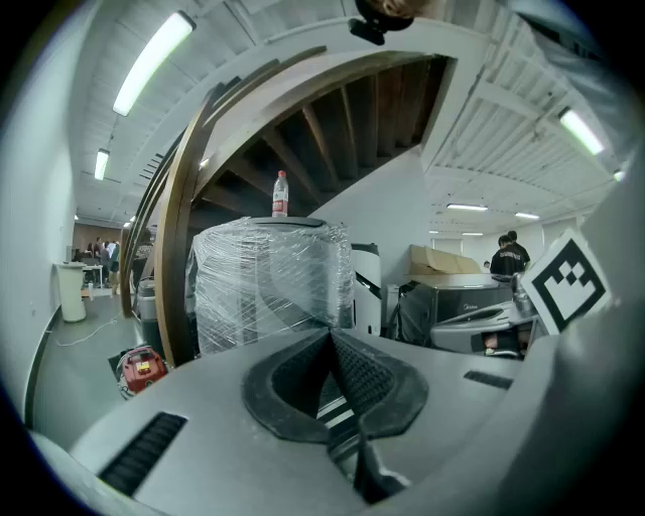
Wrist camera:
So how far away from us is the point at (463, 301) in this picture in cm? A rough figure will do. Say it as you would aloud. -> Thirty-two centimetres.
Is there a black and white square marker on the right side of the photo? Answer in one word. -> Yes
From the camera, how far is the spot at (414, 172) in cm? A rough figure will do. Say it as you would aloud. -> One hundred sixty-two centimetres.
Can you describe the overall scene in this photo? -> This is a wide, fisheye view of a large indoor space with white walls, a curved staircase and long ceiling lights. Various pieces of equipment and wrapped items stand around the middle of the room, and a few people are in the background. Dark gripper fingers and a pale surface fill the foreground.
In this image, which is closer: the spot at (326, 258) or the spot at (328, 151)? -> The spot at (326, 258).
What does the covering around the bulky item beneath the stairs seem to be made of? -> Clear plastic wrap
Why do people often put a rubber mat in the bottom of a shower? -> It helps keep them from slipping on the wet floor.
